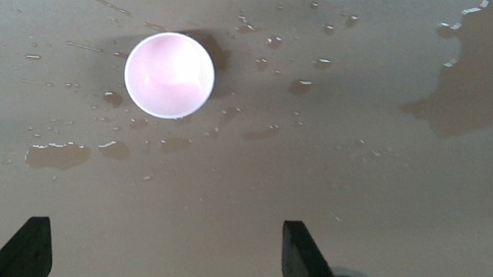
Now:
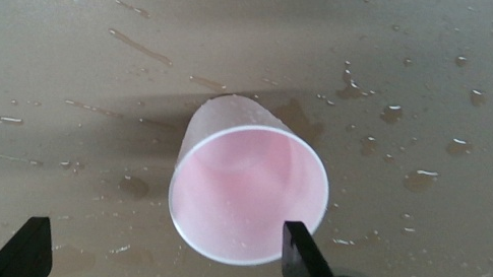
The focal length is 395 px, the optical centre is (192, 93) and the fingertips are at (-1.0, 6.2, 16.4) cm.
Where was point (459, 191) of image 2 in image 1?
[328, 94]
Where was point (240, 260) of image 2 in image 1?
[170, 117]
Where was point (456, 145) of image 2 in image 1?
[321, 63]
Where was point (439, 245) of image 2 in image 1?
[320, 133]
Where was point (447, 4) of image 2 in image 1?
out of view
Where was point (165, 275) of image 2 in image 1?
[137, 162]
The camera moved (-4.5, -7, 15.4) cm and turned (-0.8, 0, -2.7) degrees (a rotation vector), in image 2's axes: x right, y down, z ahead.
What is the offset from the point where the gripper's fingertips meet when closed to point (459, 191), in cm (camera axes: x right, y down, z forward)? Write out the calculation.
In image 1: (328, 94)
Lens distortion: small
Corrected for the turn = (328, 94) rotated by (0.8, 0, 2.7) degrees = (328, 95)
Disparity in x = 328 - 459 = -131 px
Pixels from centre = 328 - 192 = 136 px
Depth = (focal length · move right - pixels from centre · move ahead) / disparity = (395 · (-4.5) - 136 · 15.4) / (-131) = (-1777.5 - 2094.4) / (-131) = -3871.9 / (-131) = 29.6 cm
Right of the camera ≈ 20.3 cm
Down from the camera ≈ 7.4 cm
From the fingertips = (right, down, depth) - fingertips = (20.3, 7.4, 29.6) - (-1.0, 6.2, 16.4) = (21.3, 1.2, 13.2) cm
Is that point where the fingertips would close? no
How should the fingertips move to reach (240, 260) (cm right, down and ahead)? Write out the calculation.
In image 1: (170, 117)
Lens distortion: small
Corrected for the turn = (170, 117) rotated by (0.8, 0, 2.7) degrees = (169, 110)
Disparity in y = 110 - 260 = -150 px
Pixels from centre = 110 - 93 = 17 px
Depth = (focal length · move down - pixels from centre · move ahead) / disparity = (395 · (-7) - 17 · 15.4) / (-150) = (-2765 - 261.8) / (-150) = -3026.8 / (-150) = 20.2 cm
Right of the camera = (x - centre x) · depth / focal length = (240 - 192) · 20.2 / 395 = 2.5 cm
Down from the camera = (y - centre y) · depth / focal length = (260 - 93) · 20.2 / 395 = 8.5 cm
From the fingertips = (right, down, depth) - fingertips = (2.5, 8.5, 20.2) - (-1.0, 6.2, 16.4) = (3.5, 2.3, 3.8) cm
Is that point where the fingertips would close? no
